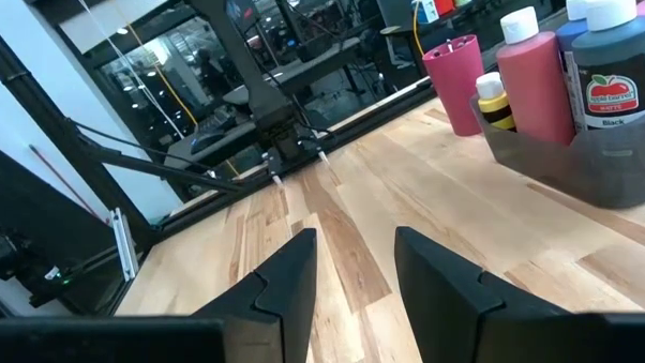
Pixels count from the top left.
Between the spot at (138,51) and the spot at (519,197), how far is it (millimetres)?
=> About 4094 millimetres.
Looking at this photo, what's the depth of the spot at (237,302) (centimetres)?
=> About 6 centimetres.
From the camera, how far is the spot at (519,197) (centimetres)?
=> About 36 centimetres.
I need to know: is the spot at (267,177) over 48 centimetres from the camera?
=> Yes.
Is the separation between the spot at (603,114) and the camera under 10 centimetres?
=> No.
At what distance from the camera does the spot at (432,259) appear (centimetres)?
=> About 8 centimetres.
